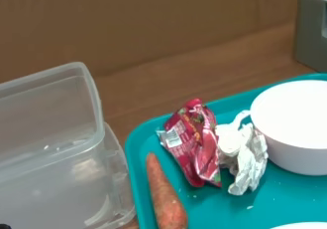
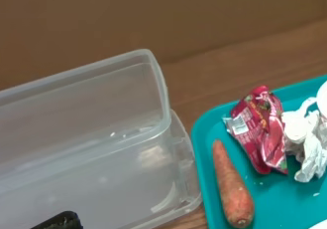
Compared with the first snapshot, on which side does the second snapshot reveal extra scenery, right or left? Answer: left
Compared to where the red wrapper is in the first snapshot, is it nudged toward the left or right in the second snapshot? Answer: right
